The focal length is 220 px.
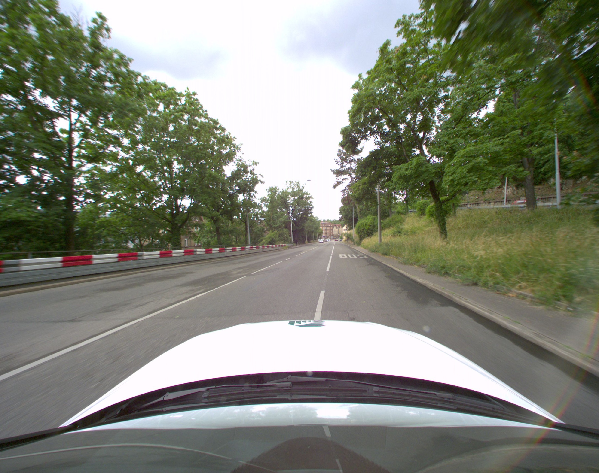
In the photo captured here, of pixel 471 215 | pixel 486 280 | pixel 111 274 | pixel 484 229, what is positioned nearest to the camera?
pixel 486 280

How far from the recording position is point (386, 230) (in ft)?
119

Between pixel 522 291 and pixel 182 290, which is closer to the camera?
pixel 522 291

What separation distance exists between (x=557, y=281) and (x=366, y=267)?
7.73m

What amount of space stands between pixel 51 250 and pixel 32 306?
21.6 feet

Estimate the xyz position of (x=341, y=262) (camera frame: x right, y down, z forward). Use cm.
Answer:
(236, 170, 1394)

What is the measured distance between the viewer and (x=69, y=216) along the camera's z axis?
10246 mm

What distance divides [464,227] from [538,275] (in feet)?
76.6

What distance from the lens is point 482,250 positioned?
6.90 m

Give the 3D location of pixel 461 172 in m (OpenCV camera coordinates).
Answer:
(7.35, -2.90, 10.46)

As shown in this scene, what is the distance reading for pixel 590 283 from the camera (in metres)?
3.97

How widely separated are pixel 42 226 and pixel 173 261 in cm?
500

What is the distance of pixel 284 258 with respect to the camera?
58.1 feet

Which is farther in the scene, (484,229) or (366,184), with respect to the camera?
(484,229)

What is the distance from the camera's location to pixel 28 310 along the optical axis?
4.59 meters

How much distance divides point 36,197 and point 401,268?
1565 centimetres

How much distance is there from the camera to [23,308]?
15.4ft

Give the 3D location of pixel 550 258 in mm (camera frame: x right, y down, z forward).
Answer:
(5742, 532, 5206)

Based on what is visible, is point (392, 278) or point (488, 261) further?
point (392, 278)

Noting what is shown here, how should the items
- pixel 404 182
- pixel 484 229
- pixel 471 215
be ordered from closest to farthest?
pixel 404 182
pixel 484 229
pixel 471 215

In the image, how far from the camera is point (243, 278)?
27.9ft

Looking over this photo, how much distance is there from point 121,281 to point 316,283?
6.60 m

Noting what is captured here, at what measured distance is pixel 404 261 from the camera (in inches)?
477
